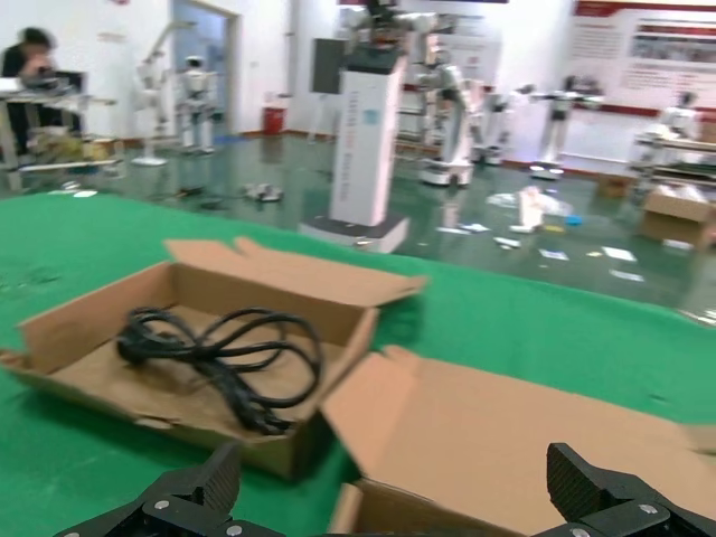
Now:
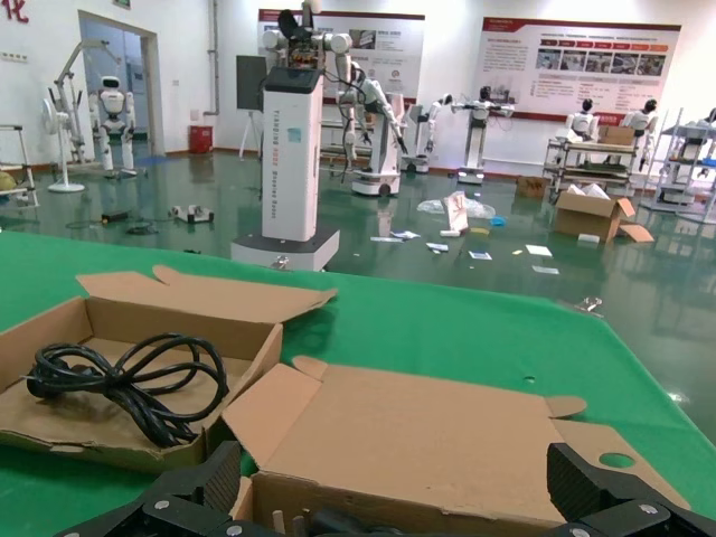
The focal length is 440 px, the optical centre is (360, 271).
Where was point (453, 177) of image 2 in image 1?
[525, 171]
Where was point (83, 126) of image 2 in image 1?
[167, 104]
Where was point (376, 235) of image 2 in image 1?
[442, 226]
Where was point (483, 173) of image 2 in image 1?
[561, 169]
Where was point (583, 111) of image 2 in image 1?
[680, 105]
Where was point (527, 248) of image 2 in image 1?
[606, 251]
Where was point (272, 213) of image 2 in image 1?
[342, 195]
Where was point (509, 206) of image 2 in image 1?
[585, 205]
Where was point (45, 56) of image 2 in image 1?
[138, 36]
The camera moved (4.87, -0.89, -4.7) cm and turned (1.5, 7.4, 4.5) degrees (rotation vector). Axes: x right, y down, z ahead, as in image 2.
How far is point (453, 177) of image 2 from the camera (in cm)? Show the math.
In image 1: (525, 171)
Lens distortion: small
Corrected for the turn = (525, 171) rotated by (-1.5, -7.4, -4.5) degrees = (455, 177)
Parallax in x = 455 - 453 = 2 px, too small to triangulate
Estimated depth ≈ 679.6 cm
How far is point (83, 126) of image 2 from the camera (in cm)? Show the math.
In image 1: (167, 104)
Lens distortion: small
Corrected for the turn = (167, 104) rotated by (-1.5, -7.4, -4.5) degrees = (84, 125)
Parallax in x = 84 - 83 = 1 px, too small to triangulate
Estimated depth ≈ 535.7 cm
